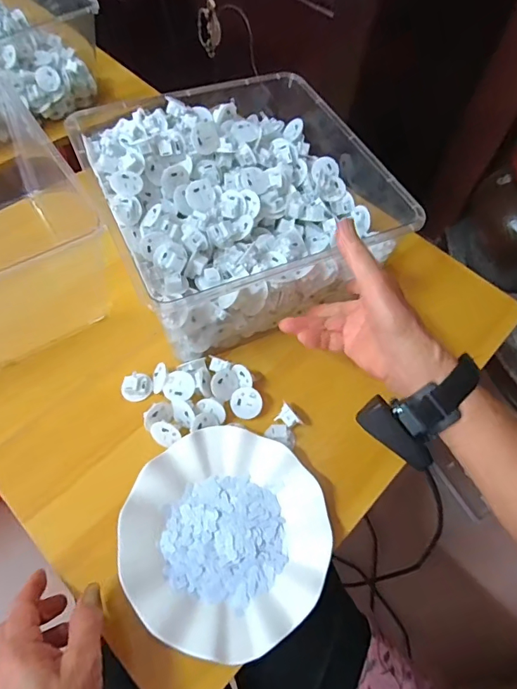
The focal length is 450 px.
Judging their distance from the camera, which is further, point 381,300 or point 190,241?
point 190,241

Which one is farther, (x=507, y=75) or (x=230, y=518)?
(x=507, y=75)

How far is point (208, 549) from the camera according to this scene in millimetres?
402

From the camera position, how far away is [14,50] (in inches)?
25.72

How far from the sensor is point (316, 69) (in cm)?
68.2

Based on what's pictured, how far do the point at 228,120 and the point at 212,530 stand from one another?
1.505ft

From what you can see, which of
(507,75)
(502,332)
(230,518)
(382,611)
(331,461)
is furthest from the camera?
(507,75)

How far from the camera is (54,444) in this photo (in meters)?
0.472

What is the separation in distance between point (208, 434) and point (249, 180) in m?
0.285

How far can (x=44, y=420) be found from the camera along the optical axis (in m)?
0.479

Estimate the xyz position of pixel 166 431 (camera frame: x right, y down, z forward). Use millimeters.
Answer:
(-91, 86, 443)

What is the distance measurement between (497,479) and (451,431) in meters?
0.047

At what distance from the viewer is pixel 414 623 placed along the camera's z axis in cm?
81.8

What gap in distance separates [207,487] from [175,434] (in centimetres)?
6.0

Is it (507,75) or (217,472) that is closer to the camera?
(217,472)

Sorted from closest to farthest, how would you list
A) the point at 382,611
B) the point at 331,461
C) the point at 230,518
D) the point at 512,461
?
the point at 512,461 → the point at 230,518 → the point at 331,461 → the point at 382,611

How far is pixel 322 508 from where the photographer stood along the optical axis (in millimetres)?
417

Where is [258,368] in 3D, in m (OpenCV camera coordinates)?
(0.000, 0.028, 0.511)

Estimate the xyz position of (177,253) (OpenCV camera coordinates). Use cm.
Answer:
(-7.9, -8.9, 43.6)

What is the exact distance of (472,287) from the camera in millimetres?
611

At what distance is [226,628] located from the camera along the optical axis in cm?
36.7

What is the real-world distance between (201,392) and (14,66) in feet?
1.925

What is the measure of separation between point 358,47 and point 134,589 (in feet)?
2.310
